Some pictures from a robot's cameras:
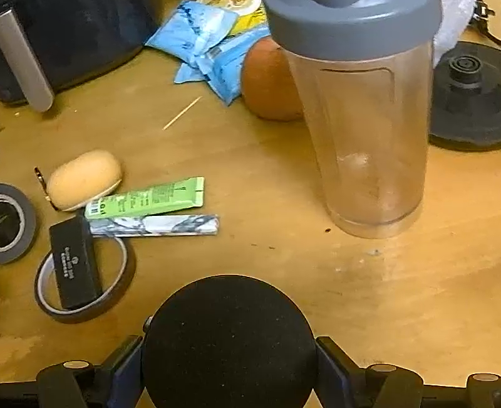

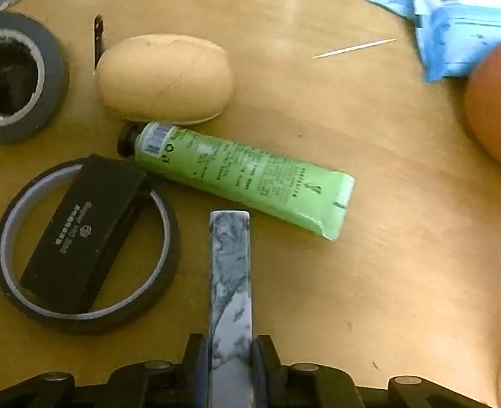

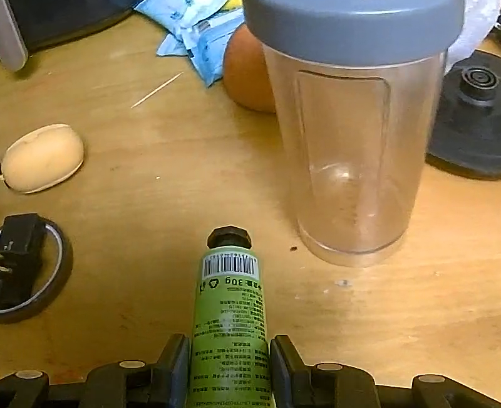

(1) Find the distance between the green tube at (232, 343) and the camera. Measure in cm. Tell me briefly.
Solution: Depth: 14 cm.
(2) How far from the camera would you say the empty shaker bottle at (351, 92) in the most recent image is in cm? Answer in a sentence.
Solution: The depth is 17 cm.
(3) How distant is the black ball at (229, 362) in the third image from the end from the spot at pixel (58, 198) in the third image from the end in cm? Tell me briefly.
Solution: Straight line: 31 cm.
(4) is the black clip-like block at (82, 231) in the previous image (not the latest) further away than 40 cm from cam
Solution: No.
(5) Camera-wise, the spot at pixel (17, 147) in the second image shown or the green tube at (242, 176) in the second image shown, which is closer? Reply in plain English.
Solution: Should be the green tube at (242, 176) in the second image shown.
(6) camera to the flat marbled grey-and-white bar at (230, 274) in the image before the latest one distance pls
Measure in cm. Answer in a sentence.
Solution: That's 14 cm.
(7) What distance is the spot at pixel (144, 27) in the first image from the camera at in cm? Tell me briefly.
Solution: Roughly 58 cm from the viewpoint.
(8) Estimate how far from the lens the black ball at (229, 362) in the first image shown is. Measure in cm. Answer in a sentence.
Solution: It's roughly 12 cm from the lens.
